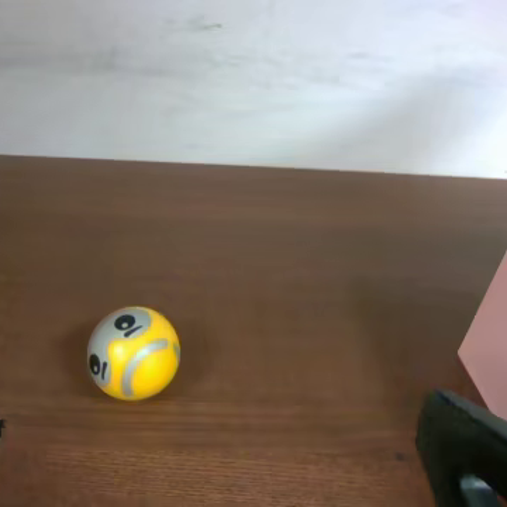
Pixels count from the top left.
### What width must the gripper clear to close on the yellow ball located at column 134, row 344? Answer in inches. Answer in JSON.
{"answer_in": 2.2}

